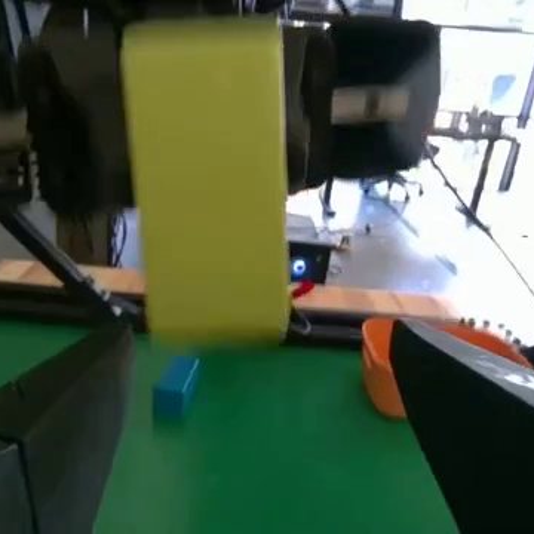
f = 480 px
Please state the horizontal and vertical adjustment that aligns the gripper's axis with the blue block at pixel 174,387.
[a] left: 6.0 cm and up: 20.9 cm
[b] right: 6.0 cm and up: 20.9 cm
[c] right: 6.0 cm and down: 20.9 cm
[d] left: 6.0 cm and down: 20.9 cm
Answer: [d]
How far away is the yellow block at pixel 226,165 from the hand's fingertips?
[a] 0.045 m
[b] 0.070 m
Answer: [a]
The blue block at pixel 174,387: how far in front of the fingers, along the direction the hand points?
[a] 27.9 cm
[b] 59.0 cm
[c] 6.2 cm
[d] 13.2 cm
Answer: [a]
